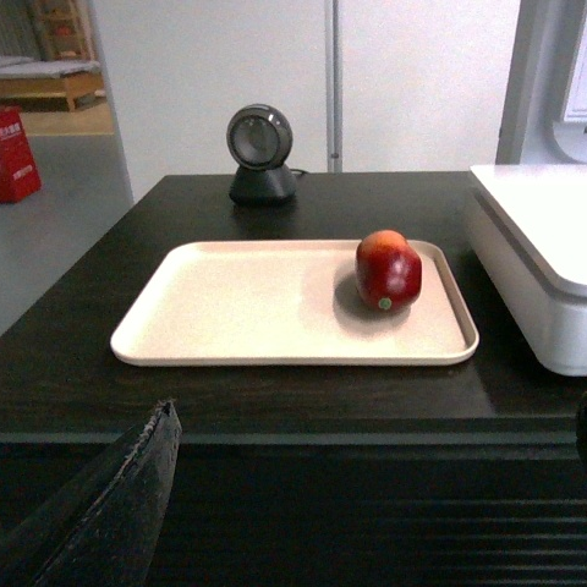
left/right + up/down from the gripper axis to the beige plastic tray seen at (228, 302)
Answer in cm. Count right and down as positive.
(-10.8, 17.0)
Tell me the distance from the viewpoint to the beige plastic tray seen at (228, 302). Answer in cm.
47.4
